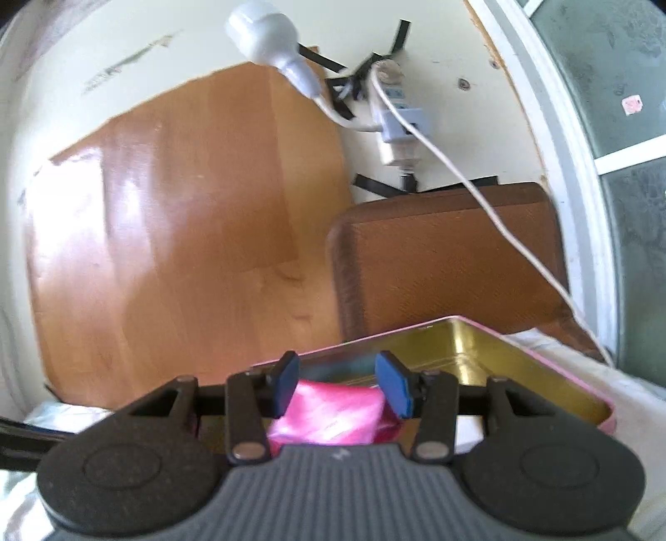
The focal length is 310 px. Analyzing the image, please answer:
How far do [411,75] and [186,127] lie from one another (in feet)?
1.18

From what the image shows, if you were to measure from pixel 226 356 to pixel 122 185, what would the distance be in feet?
1.07

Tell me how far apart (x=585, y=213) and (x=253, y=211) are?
0.47 m

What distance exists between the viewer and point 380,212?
38.9 centimetres

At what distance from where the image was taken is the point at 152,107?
389mm

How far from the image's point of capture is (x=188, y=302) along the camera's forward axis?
41.0 centimetres

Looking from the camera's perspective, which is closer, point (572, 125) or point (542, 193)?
point (572, 125)

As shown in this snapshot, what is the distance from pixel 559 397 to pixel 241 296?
38.6 centimetres

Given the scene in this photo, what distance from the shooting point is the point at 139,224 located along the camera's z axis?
396 mm

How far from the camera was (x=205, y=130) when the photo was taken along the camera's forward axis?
1.271 ft

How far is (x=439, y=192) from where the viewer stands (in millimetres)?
395

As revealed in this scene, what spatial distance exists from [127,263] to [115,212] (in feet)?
0.30

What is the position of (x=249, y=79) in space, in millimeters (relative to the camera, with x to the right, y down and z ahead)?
(-141, -320, 386)

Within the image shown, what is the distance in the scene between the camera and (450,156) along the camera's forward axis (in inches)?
15.98

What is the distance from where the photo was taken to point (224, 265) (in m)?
0.41

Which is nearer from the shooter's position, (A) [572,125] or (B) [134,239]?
(A) [572,125]

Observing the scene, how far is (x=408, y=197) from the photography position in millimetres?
394

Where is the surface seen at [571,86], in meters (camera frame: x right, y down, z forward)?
(0.328, -0.286, 0.277)

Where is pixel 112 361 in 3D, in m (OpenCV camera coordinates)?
(-0.397, 0.128, 0.422)

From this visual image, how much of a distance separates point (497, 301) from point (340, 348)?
227mm
